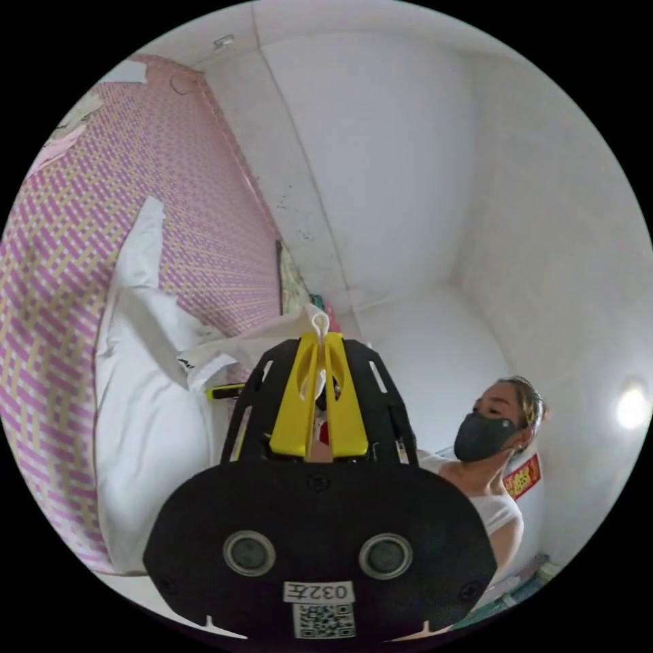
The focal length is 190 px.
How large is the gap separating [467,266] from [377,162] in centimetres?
216.6

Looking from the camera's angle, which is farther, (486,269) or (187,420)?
(486,269)

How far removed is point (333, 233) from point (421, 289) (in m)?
1.924

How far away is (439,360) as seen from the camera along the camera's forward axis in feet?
8.420

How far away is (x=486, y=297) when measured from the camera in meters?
2.315

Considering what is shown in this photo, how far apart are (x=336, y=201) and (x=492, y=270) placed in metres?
2.251

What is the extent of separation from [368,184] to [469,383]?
2860 millimetres

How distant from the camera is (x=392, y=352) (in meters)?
2.796

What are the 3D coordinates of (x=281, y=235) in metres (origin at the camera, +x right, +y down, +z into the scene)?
(-0.523, -1.064, 1.910)

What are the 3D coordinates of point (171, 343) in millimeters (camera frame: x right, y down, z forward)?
(-448, 29, 432)

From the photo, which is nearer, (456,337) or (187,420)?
(187,420)

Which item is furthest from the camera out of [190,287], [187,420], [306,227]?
[306,227]

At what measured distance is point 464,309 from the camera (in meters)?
2.775

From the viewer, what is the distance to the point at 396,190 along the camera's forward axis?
1.601m

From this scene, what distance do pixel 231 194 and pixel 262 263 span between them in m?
0.574

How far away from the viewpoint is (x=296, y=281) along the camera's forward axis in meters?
2.078

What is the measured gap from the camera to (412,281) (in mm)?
2859

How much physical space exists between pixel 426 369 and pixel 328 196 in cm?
254.1

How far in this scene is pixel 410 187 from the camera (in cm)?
156.3

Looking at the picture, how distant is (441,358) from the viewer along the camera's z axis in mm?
2568

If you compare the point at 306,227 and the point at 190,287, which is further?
the point at 306,227

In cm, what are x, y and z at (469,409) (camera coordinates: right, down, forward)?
(193.8, 105.9, 211.5)

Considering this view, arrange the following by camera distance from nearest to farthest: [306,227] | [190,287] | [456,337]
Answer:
[190,287]
[306,227]
[456,337]
